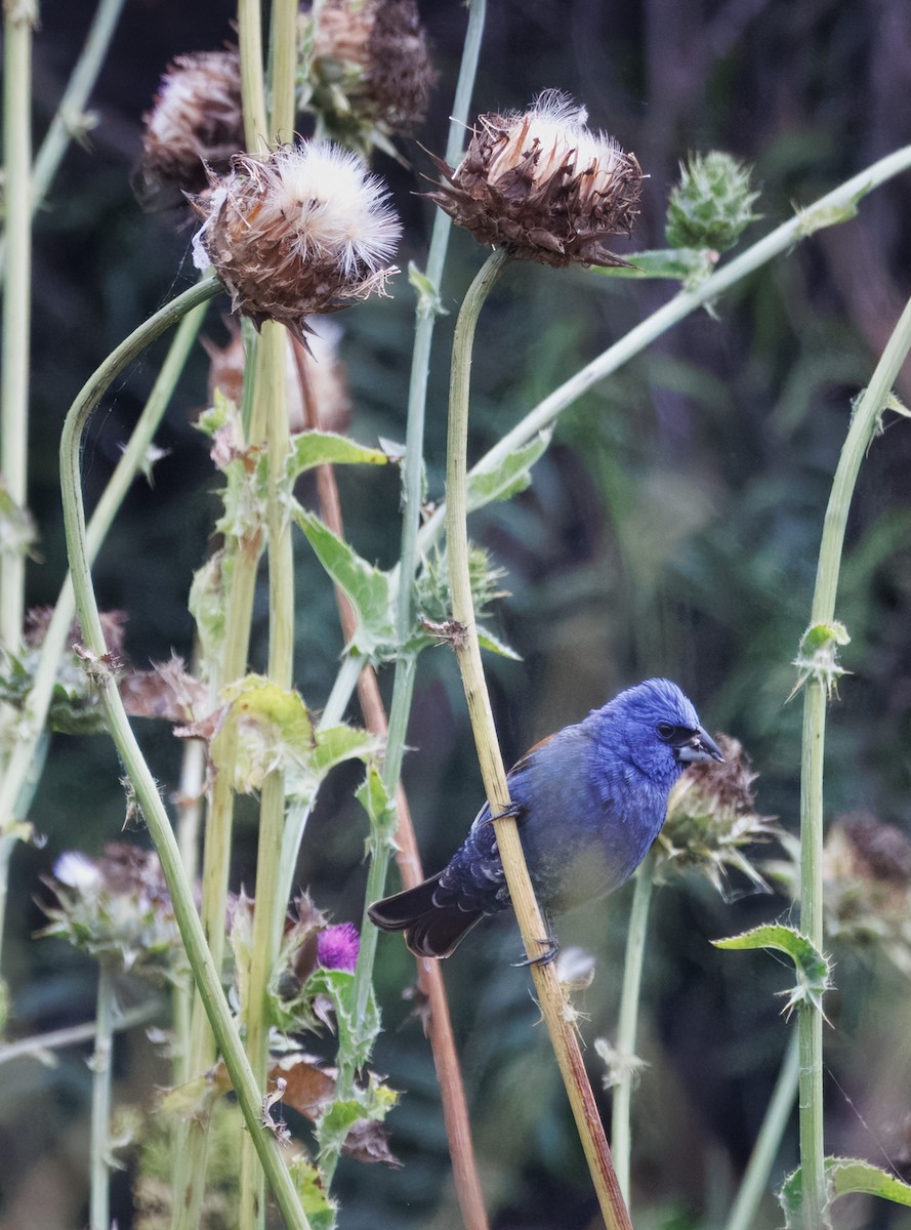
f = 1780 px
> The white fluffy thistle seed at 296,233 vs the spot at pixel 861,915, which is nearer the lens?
white fluffy thistle seed at 296,233
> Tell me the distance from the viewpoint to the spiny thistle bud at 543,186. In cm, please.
53.9
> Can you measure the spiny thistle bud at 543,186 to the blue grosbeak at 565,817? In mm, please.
256
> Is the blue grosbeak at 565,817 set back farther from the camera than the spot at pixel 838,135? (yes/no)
No
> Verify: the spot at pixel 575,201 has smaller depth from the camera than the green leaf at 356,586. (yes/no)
Yes
